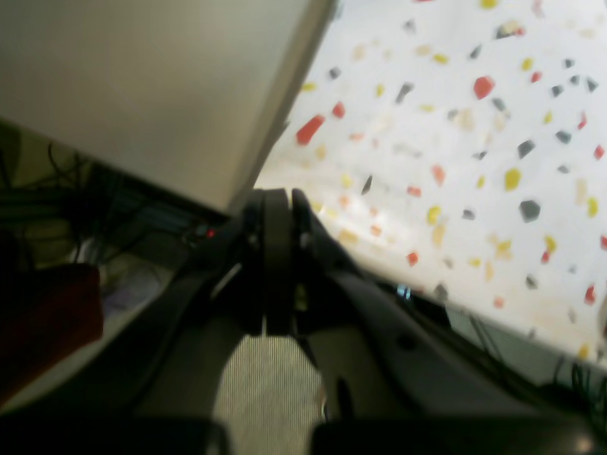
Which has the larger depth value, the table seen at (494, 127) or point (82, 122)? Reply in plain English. In terms of distance to the camera, between the table seen at (494, 127) and point (82, 122) the larger belongs to the table seen at (494, 127).
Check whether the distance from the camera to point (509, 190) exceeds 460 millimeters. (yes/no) No
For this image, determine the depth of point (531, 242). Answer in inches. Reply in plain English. Measured from the camera, point (531, 242) is 9 inches away.
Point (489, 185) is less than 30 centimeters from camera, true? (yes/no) Yes
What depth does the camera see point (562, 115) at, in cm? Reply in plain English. Relative to the camera, point (562, 115) sits at a depth of 23 centimeters.
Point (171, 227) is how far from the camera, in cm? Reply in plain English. Point (171, 227) is at a depth of 91 centimeters.
